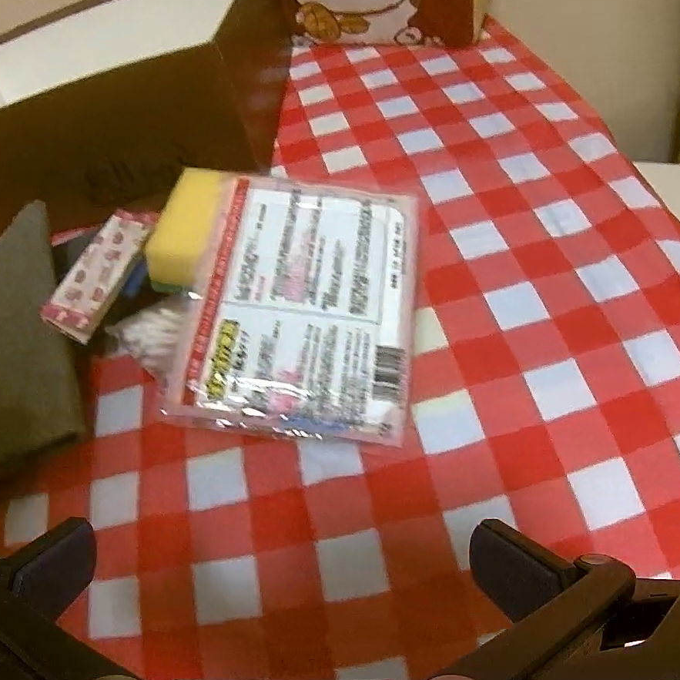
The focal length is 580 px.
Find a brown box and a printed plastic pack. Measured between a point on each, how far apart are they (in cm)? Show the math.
Brown box: pixel (85, 112), depth ≈ 32.9 cm
Printed plastic pack: pixel (299, 323), depth ≈ 26.6 cm
Difference in the image plane ≈ 20.2 cm
Depth difference = 32.9 - 26.6 = 6.3 cm
Total distance = sqrt(difference in the image plane^2 + depth difference^2) = sqrt(20.2^2 + 6.3^2) = 21.2 cm
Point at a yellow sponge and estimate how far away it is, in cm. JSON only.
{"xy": [175, 247], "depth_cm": 29.0}
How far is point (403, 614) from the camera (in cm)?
21.0
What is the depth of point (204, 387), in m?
0.253
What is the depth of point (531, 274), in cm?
29.1
